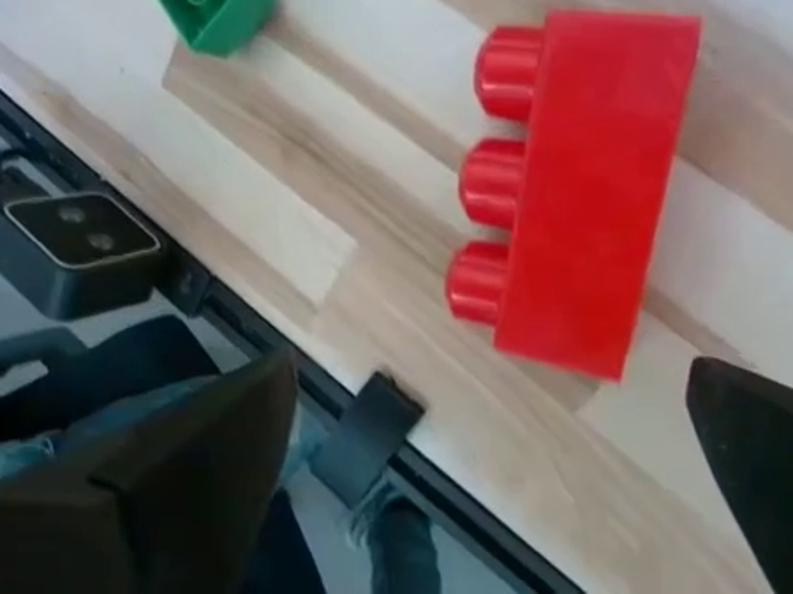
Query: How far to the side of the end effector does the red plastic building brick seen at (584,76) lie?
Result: right 2.6 cm
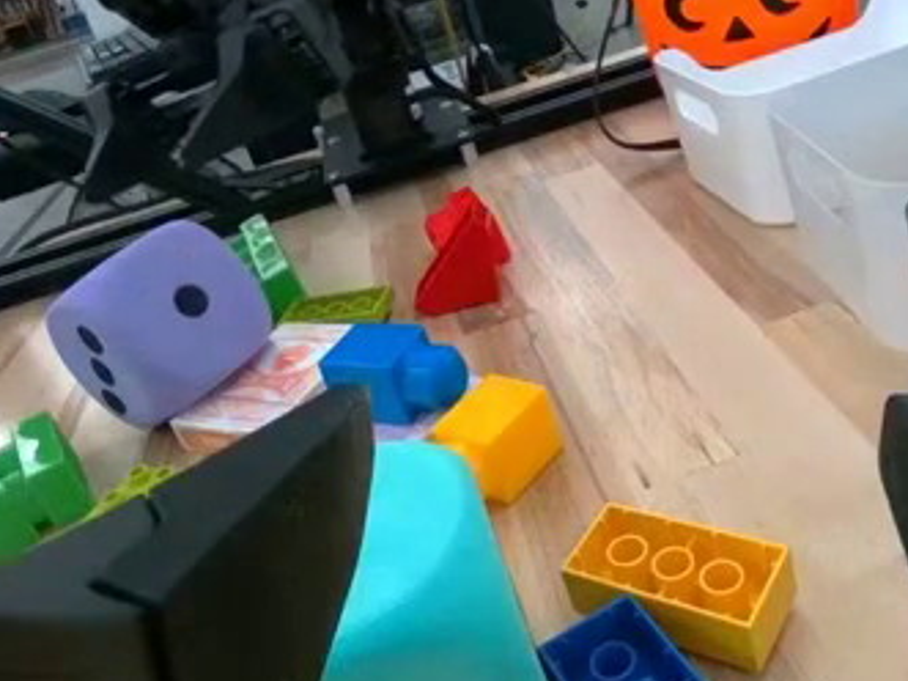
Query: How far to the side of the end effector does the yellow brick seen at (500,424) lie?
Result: left 3.0 cm
